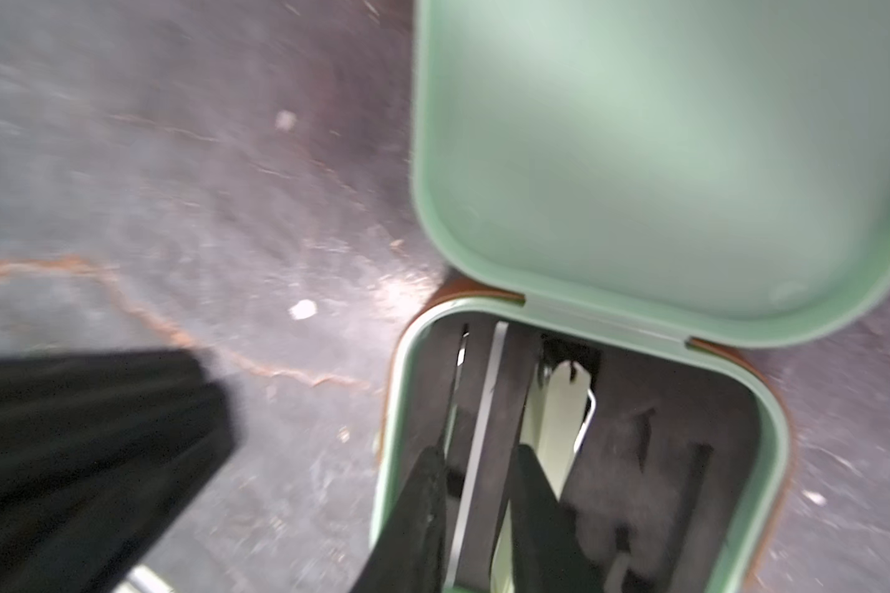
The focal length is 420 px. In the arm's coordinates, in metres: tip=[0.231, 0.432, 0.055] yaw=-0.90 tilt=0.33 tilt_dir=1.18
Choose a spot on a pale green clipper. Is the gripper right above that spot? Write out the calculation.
Pale green clipper: pixel (558, 418)
Spot straight below the gripper: (503, 390)
Gap right in the picture ≈ 0.017 m
Gap up in the picture ≈ -0.002 m
Picture right, in the arm's axes = (cos(yaw), sin(yaw)) = (cos(-0.90), sin(-0.90)) = (0.622, -0.783)
Picture up, in the arm's axes = (-sin(yaw), cos(yaw)) = (0.783, 0.622)
Move = gap right × picture right + gap up × picture up = 0.017 × (0.622, -0.783) + (-0.002) × (0.783, 0.622) = (0.009, -0.015) m
Target = tip + move = (0.231, 0.432) + (0.009, -0.015) = (0.240, 0.417) m
Length of the move = √(0.009² + (-0.015)²) = 0.017 m
Lined up (within 0.02 m)? 0.017 < 0.02, so yes
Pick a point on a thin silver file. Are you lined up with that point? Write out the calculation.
Thin silver file: pixel (489, 391)
Spot straight below the gripper: (503, 390)
Gap right in the picture ≈ -0.004 m
Gap up in the picture ≈ 0.000 m
Picture right, in the arm's axes = (cos(yaw), sin(yaw)) = (cos(-0.90), sin(-0.90)) = (0.622, -0.783)
Picture up, in the arm's axes = (-sin(yaw), cos(yaw)) = (0.783, 0.622)
Move = gap right × picture right + gap up × picture up = -0.004 × (0.622, -0.783) + 0.000 × (0.783, 0.622) = (-0.002, 0.003) m
Target = tip + move = (0.231, 0.432) + (-0.002, 0.003) = (0.229, 0.435) m
Length of the move = √((-0.002)² + 0.003²) = 0.004 m
Lined up (within 0.02 m)? 0.004 < 0.02, so yes
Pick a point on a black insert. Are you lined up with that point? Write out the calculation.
Black insert: pixel (655, 430)
Spot straight below the gripper: (503, 390)
Gap right in the picture ≈ 0.046 m
Gap up in the picture ≈ -0.007 m
Picture right, in the arm's axes = (cos(yaw), sin(yaw)) = (cos(-0.90), sin(-0.90)) = (0.622, -0.783)
Picture up, in the arm's axes = (-sin(yaw), cos(yaw)) = (0.783, 0.622)
Move = gap right × picture right + gap up × picture up = 0.046 × (0.622, -0.783) + (-0.007) × (0.783, 0.622) = (0.023, -0.040) m
Target = tip + move = (0.231, 0.432) + (0.023, -0.040) = (0.254, 0.392) m
Length of the move = √(0.023² + (-0.040)²) = 0.046 m
Lined up (within 0.02 m)? 0.046 ≥ 0.02, so no
